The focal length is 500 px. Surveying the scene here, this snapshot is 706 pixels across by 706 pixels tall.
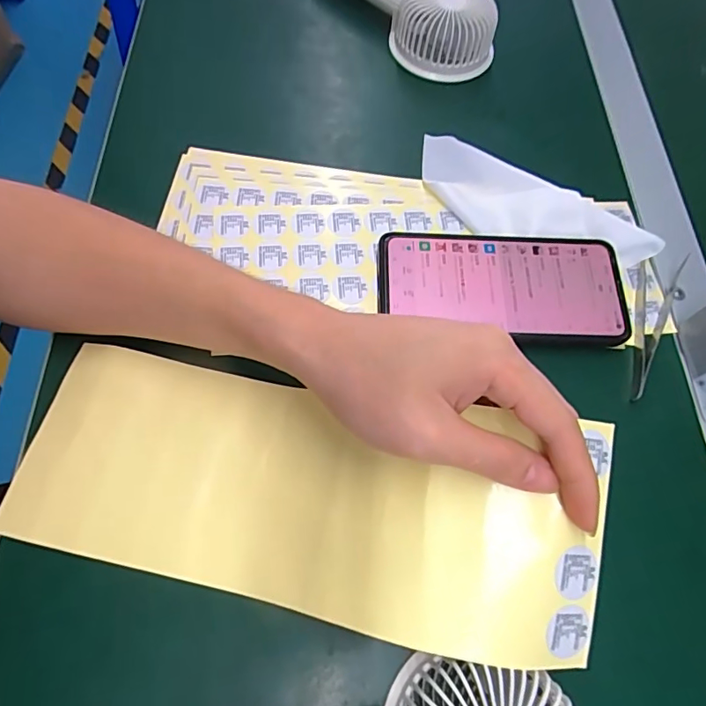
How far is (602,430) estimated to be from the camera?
0.753ft

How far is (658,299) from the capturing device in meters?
0.35

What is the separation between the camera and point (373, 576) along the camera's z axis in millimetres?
236

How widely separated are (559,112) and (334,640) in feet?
1.54

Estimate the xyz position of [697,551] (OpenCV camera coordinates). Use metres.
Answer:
(0.197, 0.114, 0.287)

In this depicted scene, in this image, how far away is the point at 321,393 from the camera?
224 millimetres

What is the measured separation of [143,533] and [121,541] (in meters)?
0.01

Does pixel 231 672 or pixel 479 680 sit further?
pixel 231 672

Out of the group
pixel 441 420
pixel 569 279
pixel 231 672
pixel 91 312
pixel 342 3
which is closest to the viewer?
pixel 441 420

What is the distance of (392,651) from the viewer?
244mm

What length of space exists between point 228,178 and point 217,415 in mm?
183

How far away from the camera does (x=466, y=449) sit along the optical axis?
205 mm

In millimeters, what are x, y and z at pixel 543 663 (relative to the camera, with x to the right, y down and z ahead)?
(82, 134, 216)

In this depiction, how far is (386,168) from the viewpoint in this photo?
0.38 metres

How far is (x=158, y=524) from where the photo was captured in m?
0.26

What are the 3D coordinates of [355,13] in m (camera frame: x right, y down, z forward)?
(0.002, -0.311, 0.458)

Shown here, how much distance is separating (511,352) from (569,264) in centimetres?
16.7

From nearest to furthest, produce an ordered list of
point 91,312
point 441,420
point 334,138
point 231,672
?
point 441,420
point 231,672
point 91,312
point 334,138

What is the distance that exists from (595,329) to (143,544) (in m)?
0.29

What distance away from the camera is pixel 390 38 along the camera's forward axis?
445 millimetres

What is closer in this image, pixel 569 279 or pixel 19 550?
pixel 19 550

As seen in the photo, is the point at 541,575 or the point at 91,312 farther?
the point at 91,312

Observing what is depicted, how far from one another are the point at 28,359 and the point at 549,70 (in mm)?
1127
